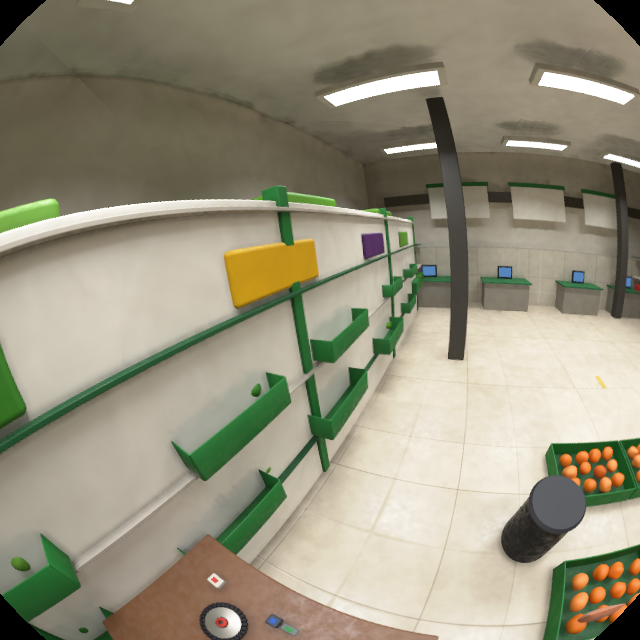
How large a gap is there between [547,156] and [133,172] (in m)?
9.085

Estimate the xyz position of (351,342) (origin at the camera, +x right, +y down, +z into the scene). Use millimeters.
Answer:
(262, 187, 2095)

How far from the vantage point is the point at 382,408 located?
298.1 centimetres

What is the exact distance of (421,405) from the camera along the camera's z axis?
288.5cm

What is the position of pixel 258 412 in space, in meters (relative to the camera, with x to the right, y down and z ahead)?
(-0.308, 0.463, 1.188)

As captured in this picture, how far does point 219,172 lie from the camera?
266.3cm

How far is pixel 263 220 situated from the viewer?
4.499ft

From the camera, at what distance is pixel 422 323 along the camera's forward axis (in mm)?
5490

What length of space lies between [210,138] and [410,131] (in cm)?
424.3

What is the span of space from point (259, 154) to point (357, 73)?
6.216ft

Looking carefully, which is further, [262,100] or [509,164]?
[509,164]

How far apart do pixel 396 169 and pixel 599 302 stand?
7.493 meters

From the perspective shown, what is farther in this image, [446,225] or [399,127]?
[446,225]

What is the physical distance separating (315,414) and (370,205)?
7.063 m

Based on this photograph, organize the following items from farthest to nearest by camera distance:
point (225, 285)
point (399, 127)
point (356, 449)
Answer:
1. point (399, 127)
2. point (356, 449)
3. point (225, 285)

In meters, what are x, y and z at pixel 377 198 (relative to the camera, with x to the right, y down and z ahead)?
(1.774, -3.748, 7.084)

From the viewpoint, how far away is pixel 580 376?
7.712ft

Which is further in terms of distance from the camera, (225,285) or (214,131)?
(214,131)

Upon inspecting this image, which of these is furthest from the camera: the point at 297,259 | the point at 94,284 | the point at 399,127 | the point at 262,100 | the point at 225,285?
the point at 399,127

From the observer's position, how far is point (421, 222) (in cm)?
670.4

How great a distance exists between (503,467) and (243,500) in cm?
227.4

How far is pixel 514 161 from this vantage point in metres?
4.611

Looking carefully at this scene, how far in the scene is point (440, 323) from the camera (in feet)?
17.473
